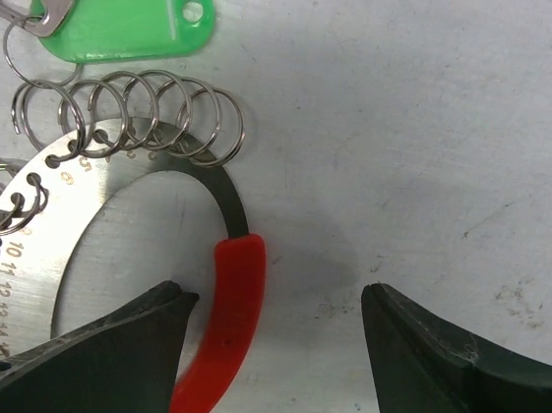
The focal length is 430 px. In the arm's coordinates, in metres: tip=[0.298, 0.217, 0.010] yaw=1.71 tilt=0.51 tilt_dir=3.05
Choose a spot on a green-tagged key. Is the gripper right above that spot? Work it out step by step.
Green-tagged key: pixel (111, 29)
Going straight down, the gripper lands at: (270, 280)
Gap right in the picture ≈ -0.044 m
Gap up in the picture ≈ 0.082 m
Picture right, in the arm's axes = (cos(yaw), sin(yaw)) = (cos(1.71), sin(1.71)) = (-0.139, 0.990)
Picture up, in the arm's axes = (-sin(yaw), cos(yaw)) = (-0.990, -0.139)
Move = gap right * picture right + gap up * picture up = -0.044 * (-0.139, 0.990) + 0.082 * (-0.990, -0.139) = (-0.075, -0.055) m
New position = tip + move = (0.298, 0.217) + (-0.075, -0.055) = (0.223, 0.162) m
Distance to move = sqrt((-0.075)^2 + (-0.055)^2) = 0.093 m
Lined up (within 0.02 m)? 0.093 >= 0.02, so no
